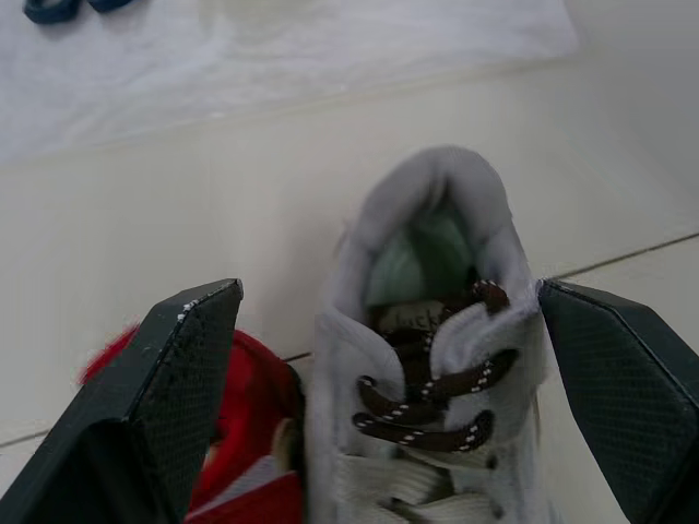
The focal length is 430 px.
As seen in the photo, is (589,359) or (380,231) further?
(380,231)

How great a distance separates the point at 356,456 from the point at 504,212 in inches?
2.88

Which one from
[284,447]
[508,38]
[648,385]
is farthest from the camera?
[508,38]

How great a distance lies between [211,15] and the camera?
25.5 cm

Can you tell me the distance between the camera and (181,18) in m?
0.259

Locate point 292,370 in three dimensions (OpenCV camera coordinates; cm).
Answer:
(-2.1, 3.9, 15.3)

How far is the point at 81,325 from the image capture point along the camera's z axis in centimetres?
18.4

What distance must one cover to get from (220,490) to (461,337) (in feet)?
0.228

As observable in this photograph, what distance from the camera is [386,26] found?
0.746 feet

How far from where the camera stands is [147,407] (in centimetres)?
6.0

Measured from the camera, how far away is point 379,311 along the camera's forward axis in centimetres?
12.6

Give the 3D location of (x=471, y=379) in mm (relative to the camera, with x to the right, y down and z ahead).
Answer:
(26, 26, 93)

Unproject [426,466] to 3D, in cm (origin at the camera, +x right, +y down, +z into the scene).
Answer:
(1.8, 5.0, 10.5)

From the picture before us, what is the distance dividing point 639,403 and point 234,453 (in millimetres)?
86

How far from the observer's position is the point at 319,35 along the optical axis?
0.233 m

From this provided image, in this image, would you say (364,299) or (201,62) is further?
(201,62)

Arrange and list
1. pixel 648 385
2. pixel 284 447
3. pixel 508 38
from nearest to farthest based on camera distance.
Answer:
1. pixel 648 385
2. pixel 284 447
3. pixel 508 38

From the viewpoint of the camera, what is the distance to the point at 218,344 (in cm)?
8.7

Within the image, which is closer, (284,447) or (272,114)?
(284,447)

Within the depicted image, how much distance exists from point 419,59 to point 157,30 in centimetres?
16.2

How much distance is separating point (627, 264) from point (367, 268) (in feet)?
0.346

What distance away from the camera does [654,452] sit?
0.207 feet
